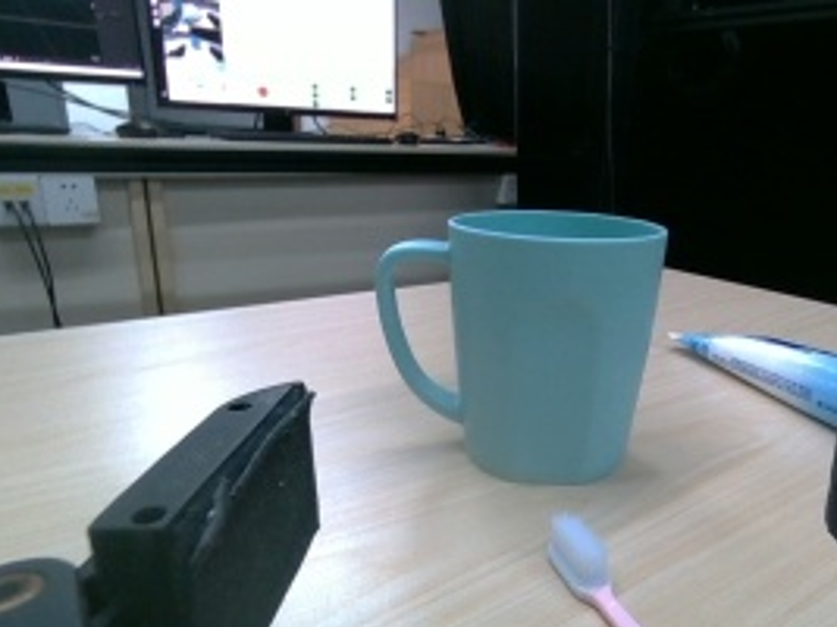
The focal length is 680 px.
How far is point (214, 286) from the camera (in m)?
1.482
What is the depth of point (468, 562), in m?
0.228
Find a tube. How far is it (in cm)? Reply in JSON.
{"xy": [797, 371], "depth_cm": 36.1}
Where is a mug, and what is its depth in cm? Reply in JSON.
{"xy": [553, 271], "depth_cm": 23.8}
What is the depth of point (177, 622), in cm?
6.4
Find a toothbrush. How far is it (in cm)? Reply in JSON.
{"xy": [575, 553], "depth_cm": 21.4}
